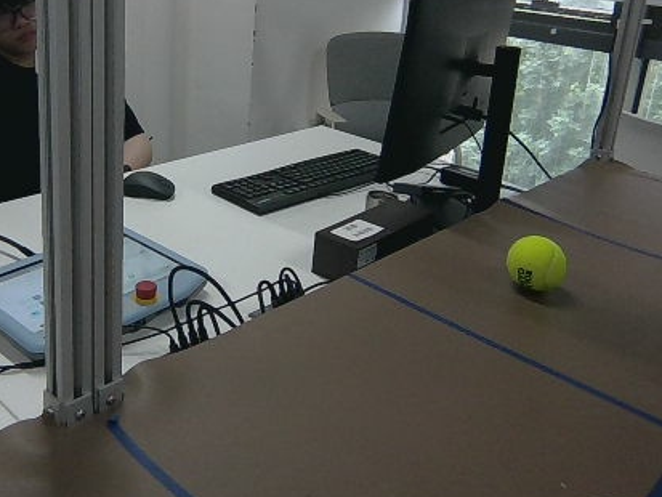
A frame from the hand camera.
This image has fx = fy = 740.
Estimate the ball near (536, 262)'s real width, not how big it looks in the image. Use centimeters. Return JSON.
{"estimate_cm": 6.9}
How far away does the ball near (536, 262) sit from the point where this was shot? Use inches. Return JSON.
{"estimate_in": 35.7}
